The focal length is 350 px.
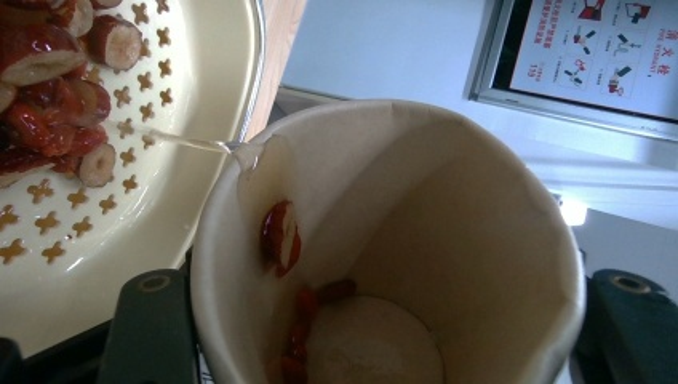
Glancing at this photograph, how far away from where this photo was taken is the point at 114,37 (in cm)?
10.2

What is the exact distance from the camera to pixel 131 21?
11.5 centimetres

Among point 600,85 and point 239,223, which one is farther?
point 600,85

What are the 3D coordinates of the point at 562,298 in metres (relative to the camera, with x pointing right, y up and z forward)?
(0.042, -0.020, 0.065)

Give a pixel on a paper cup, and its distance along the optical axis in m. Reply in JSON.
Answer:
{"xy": [446, 240], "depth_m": 0.110}

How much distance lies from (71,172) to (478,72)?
1510mm

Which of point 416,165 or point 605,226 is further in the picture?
point 605,226

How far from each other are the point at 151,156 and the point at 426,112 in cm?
10.9

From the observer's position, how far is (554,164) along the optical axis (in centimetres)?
152.6

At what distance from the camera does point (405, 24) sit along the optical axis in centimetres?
146.5

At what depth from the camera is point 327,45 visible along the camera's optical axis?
60.34 inches

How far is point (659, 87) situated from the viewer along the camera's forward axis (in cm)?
125.1

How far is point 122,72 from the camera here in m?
0.116

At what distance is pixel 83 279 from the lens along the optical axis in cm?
11.9

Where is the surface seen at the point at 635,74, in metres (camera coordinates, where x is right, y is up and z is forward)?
(1.093, 0.431, 1.268)

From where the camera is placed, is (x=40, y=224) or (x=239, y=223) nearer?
(x=239, y=223)

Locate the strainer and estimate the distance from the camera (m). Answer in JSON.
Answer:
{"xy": [184, 199], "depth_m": 0.143}

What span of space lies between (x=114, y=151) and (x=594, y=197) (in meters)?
2.158

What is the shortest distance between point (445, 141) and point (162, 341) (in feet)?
0.259
